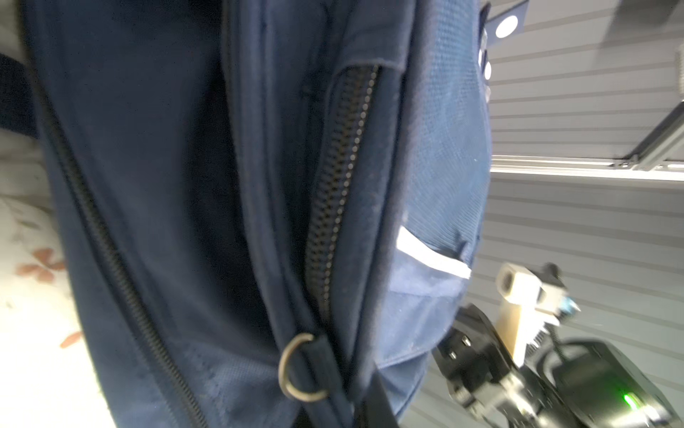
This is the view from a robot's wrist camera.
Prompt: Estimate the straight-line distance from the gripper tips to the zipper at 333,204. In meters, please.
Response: 0.059

